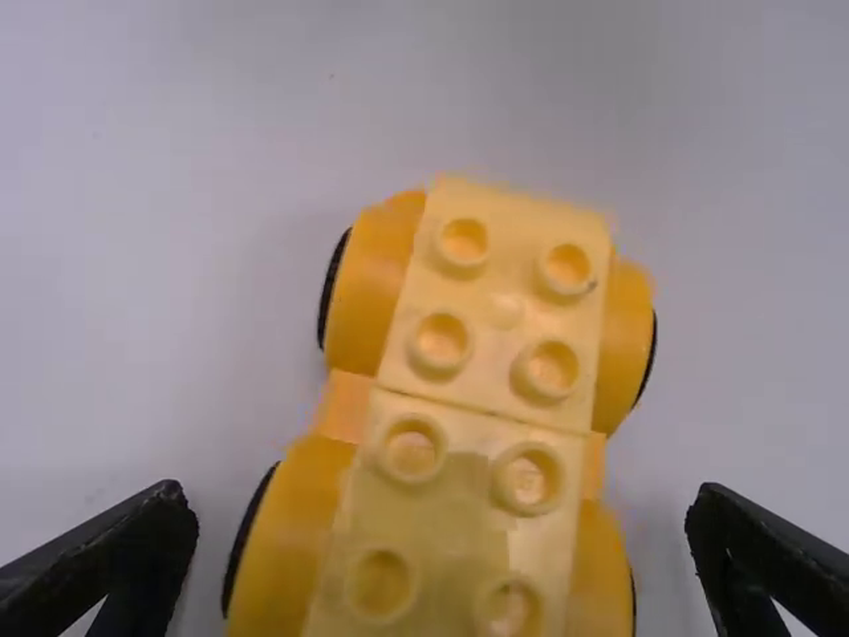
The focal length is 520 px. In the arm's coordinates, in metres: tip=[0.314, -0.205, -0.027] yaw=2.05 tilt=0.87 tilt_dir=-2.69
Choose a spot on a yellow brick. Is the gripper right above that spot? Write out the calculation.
Yellow brick: pixel (496, 328)
Where the gripper would land: (438, 511)
Gap right in the picture ~ 0.008 m
Gap up in the picture ~ 0.023 m
Picture right, in the arm's axes = (cos(yaw), sin(yaw)) = (cos(2.05), sin(2.05)) = (-0.461, 0.887)
Picture up, in the arm's axes = (-sin(yaw), cos(yaw)) = (-0.887, -0.461)
Move = gap right * picture right + gap up * picture up = 0.008 * (-0.461, 0.887) + 0.023 * (-0.887, -0.461) = (-0.024, -0.004) m
Target = tip + move = (0.314, -0.205) + (-0.024, -0.004) = (0.290, -0.209) m
Length of the move = sqrt((-0.024)**2 + (-0.004)**2) = 0.024 m
Lined up (within 0.02 m)? 0.024 >= 0.02, so no
